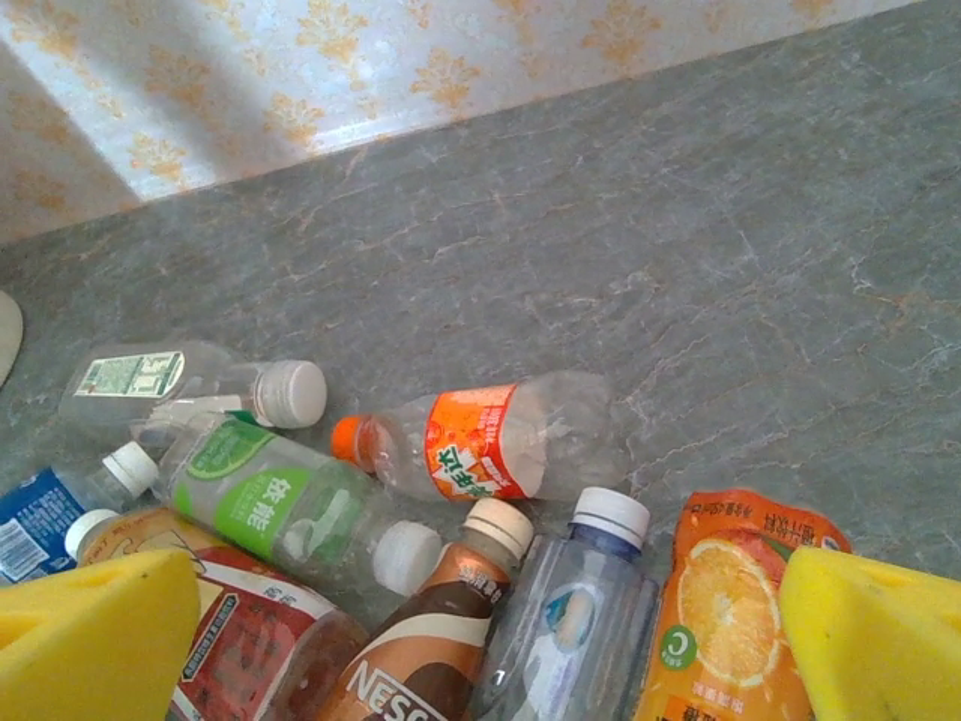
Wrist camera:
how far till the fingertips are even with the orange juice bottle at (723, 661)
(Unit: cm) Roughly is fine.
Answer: Roughly 6 cm.
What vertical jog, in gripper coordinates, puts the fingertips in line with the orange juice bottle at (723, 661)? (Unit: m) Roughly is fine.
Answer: 0.11 m down.
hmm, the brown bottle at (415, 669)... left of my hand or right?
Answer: Left.
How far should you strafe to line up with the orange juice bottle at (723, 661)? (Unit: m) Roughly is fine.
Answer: 0.08 m right.
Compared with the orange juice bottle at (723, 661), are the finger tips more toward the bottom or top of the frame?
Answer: Top.
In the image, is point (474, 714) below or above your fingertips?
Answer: Below.
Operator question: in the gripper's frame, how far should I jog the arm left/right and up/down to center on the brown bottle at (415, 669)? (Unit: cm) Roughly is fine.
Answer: 3 cm left / 14 cm down.
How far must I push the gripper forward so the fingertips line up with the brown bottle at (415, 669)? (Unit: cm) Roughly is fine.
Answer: Roughly 8 cm.
